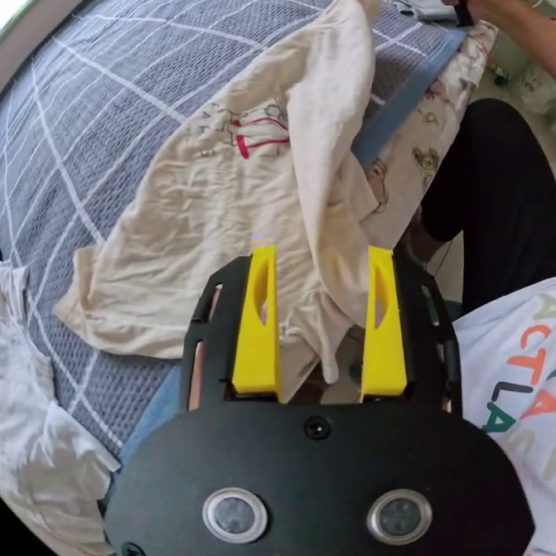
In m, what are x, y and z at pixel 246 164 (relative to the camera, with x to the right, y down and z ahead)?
(-0.038, -0.121, 0.233)

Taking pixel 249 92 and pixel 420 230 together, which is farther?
pixel 420 230

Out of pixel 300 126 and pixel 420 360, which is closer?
pixel 420 360

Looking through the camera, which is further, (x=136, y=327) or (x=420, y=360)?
(x=136, y=327)

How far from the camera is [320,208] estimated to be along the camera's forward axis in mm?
191

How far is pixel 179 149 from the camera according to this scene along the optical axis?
9.65 inches

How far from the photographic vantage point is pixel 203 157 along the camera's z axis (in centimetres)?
24.0

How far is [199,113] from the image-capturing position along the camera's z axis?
0.238 m

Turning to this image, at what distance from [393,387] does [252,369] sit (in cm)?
4.4

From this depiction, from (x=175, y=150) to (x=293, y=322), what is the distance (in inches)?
9.47

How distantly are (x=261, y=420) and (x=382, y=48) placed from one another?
0.486m

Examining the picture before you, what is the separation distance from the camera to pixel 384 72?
0.232 meters

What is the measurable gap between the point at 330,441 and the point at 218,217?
0.221m

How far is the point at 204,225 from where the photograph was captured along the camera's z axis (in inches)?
9.11

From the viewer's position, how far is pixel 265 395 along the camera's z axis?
6.8cm

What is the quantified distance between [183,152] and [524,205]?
1.538 ft

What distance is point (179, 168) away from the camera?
242 millimetres

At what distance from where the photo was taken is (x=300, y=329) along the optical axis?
202 mm

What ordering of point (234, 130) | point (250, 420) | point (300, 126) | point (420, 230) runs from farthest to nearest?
point (420, 230), point (234, 130), point (300, 126), point (250, 420)

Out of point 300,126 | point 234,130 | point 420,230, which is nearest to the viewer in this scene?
point 300,126

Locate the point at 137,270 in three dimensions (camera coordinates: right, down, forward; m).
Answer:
(-0.148, -0.004, 0.225)

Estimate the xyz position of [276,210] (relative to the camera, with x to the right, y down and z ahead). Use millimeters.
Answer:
(-3, -66, 223)

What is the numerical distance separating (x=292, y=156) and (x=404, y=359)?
0.657ft
